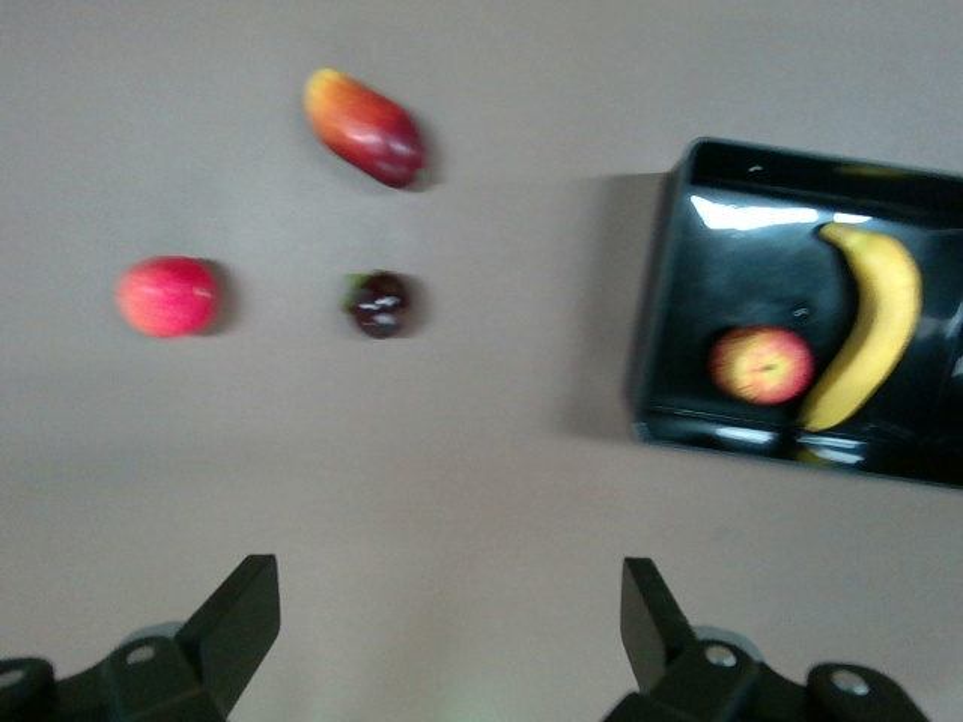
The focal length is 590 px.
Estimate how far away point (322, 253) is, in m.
0.559
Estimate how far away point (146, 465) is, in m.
0.608
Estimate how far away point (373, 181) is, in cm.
54.5
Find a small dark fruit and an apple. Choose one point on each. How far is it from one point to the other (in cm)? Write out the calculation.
Small dark fruit: at (379, 300), depth ≈ 51.4 cm
Apple: at (166, 297), depth ≈ 50.8 cm
Offset across the image ≈ 18.7 cm
Depth offset = 51.4 − 50.8 = 0.6 cm
Distance = √(offset across the image² + depth offset²) = √(18.7² + 0.6²) = 18.7 cm
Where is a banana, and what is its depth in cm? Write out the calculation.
Pixel: (884, 269)
Opposite edges: (855, 411), (874, 231)
Span in the image = √((874 − 855)² + (411 − 231)²) = 181 px
True span ≈ 16.1 cm
Depth = focal length × true span ÷ span in the image = 590 × 16.1 ÷ 181 = 52.5 cm
